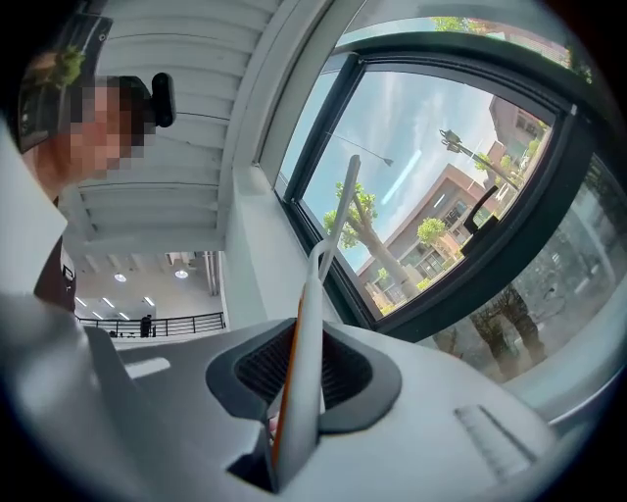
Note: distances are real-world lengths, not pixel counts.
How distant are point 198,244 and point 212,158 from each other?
1046 millimetres

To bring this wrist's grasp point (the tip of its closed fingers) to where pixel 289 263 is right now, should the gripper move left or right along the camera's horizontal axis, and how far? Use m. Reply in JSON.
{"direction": "left", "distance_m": 0.074}

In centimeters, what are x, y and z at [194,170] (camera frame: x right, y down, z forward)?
(-119.9, -80.8, 119.9)

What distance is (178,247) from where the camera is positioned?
1.46 m

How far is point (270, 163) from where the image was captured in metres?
0.93

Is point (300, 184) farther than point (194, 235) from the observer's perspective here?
No

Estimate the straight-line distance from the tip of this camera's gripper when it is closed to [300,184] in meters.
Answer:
0.75

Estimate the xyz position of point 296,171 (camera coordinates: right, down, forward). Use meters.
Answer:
(-0.071, -0.398, 0.715)

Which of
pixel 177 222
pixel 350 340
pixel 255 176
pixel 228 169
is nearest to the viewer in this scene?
pixel 350 340

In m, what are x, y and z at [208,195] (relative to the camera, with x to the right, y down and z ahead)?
(-1.177, -0.605, 1.463)

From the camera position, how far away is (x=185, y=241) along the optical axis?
153.2 centimetres

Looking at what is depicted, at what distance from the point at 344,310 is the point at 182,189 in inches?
75.31

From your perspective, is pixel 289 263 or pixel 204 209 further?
pixel 204 209

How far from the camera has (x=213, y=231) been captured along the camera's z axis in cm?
178.1

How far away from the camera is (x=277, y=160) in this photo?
2.690 ft

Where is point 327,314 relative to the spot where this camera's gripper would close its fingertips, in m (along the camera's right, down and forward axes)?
(0.068, 0.175, 0.374)

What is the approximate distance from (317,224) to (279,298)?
0.41 metres

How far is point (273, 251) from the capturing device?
586 mm

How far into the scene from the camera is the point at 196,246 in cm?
159.0

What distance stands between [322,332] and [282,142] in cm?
97.4

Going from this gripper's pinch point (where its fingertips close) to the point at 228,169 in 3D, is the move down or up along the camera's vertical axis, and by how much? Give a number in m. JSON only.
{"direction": "up", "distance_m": 0.823}

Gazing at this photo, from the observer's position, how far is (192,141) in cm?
99.9

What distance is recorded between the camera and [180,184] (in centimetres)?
121.6

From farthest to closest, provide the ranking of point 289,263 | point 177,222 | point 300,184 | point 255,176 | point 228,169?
point 177,222 > point 228,169 > point 255,176 > point 300,184 > point 289,263

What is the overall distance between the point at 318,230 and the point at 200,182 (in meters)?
1.53

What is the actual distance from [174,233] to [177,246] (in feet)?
0.63

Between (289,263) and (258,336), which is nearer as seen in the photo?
(258,336)
